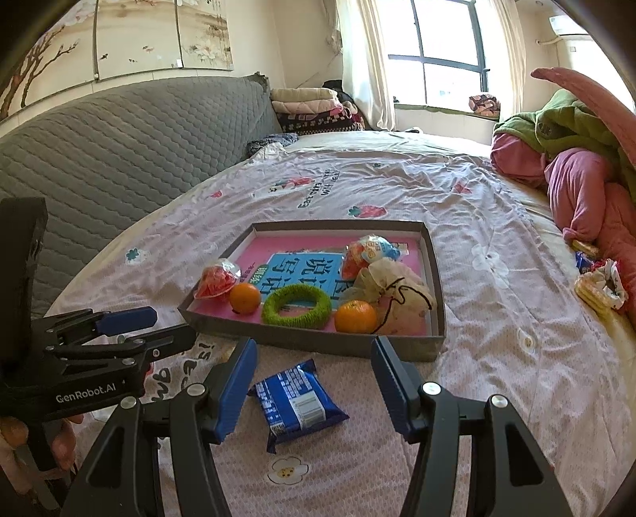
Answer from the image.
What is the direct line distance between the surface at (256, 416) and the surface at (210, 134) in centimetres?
122.9
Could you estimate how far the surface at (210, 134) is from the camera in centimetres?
96.7
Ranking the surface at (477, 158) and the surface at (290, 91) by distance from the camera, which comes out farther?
surface at (290, 91)
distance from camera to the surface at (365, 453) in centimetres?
14.8
